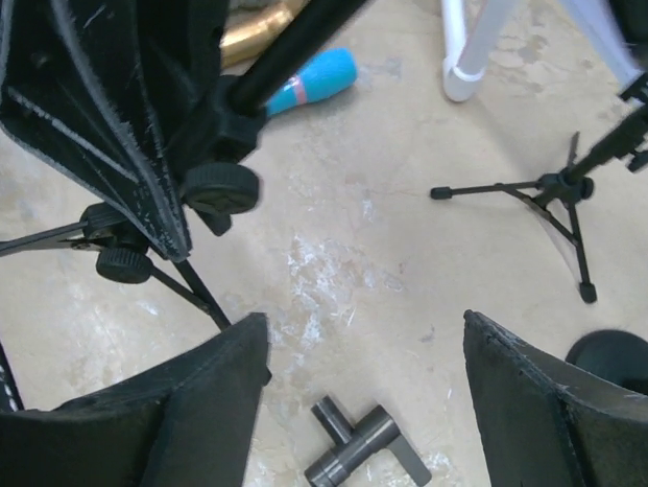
Relative to where the hand is now, is the gold microphone at (247,38) left or right?
=> Left.
would 170mm of forward travel leave the gripper short of the gold microphone at (247,38)
=> Yes.
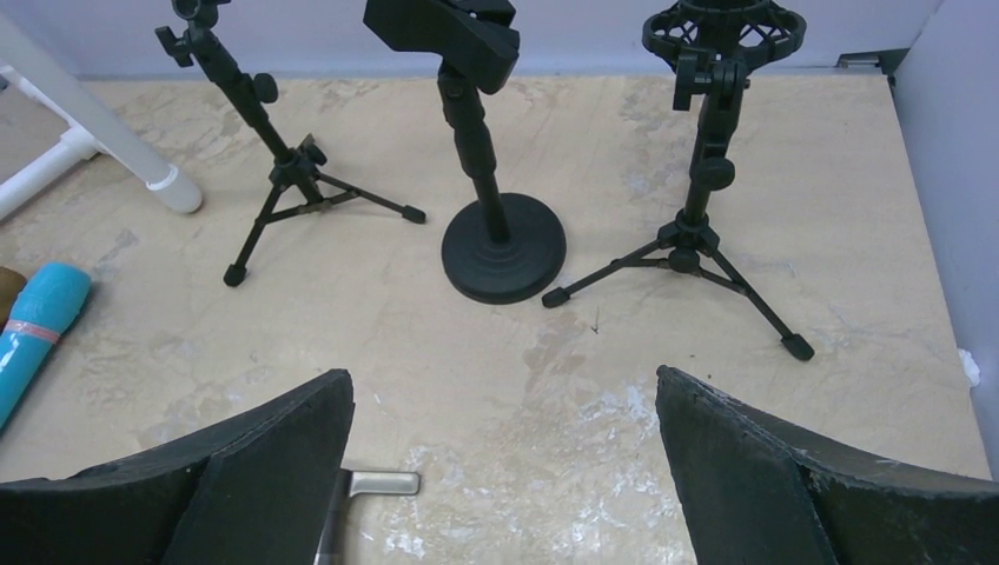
Relative to where the hand is now, is the shock-mount tripod at (251,93) left or right?
=> Left.
would 200mm of forward travel leave the gripper short of the shock-mount tripod at (251,93)
=> Yes.
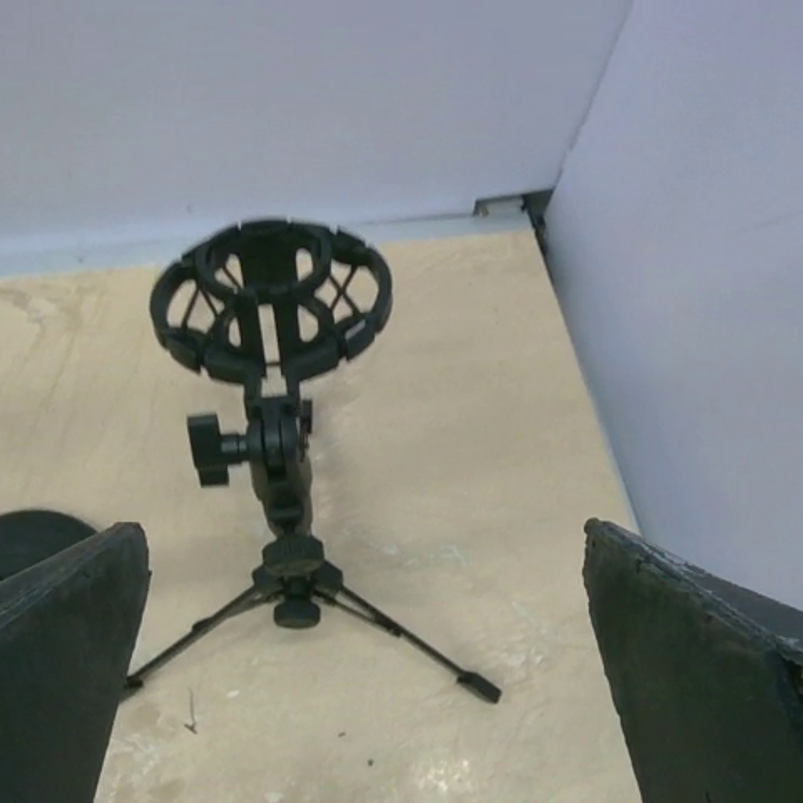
Relative to where the hand is now, is the shock-mount tripod at (285,266) left or right?
=> Left.
would 63mm of forward travel leave the gripper short of the shock-mount tripod at (285,266)
=> Yes.
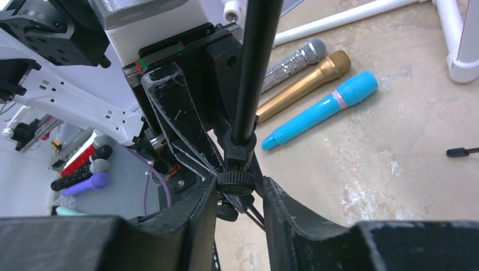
Relative to where the hand is now, is the silver glitter microphone at (307,56) left or right?
=> Right.
would 100mm of forward travel leave the gripper short of the blue microphone at (358,87)
=> Yes.
